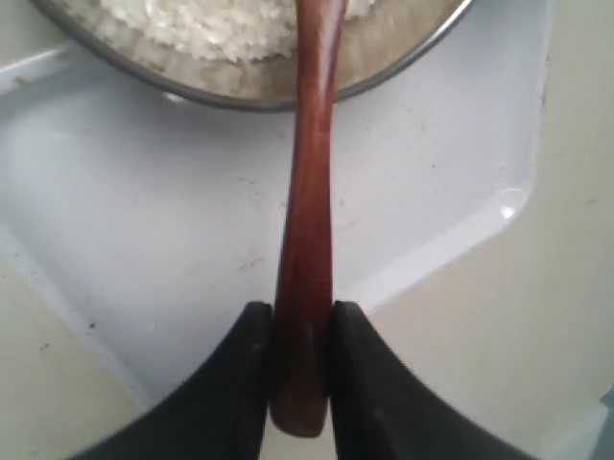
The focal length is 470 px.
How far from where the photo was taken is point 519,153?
0.940 ft

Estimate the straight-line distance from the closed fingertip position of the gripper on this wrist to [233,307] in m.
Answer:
0.118

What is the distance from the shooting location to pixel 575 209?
365 millimetres

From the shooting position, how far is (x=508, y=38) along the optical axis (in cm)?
23.5

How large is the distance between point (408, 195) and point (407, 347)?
0.137m

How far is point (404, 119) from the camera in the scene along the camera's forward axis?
0.740 ft

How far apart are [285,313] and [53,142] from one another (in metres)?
0.102

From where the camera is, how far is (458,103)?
24.0 centimetres

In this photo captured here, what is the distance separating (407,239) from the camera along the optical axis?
0.899ft

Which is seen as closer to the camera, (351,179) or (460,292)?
(351,179)

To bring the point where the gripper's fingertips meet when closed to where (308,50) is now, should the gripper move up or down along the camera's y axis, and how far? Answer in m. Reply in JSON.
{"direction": "up", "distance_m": 0.067}

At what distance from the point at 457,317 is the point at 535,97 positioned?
0.169m

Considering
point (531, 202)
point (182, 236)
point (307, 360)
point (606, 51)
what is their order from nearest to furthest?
point (307, 360) → point (182, 236) → point (606, 51) → point (531, 202)

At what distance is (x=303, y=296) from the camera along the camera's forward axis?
105 millimetres

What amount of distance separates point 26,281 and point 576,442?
851 mm

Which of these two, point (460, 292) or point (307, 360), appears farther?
point (460, 292)

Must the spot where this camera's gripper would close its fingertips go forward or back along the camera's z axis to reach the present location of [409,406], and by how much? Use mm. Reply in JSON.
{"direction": "back", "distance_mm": 47}

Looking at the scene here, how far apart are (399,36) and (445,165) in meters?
0.134

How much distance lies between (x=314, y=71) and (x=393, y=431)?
0.241 feet

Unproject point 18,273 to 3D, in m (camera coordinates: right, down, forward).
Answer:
(-0.103, 0.023, 0.171)

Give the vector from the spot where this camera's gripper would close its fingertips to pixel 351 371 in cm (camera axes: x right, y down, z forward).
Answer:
(0.9, -0.3, -3.4)

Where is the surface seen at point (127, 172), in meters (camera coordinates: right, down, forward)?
(-0.064, -0.014, 0.172)

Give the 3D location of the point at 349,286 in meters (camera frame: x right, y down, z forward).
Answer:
(0.025, 0.043, 0.269)

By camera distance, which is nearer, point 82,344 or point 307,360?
point 307,360

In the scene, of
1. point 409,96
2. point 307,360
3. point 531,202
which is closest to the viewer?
point 307,360

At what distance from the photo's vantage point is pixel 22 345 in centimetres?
18.7

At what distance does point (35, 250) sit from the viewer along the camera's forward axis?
170mm
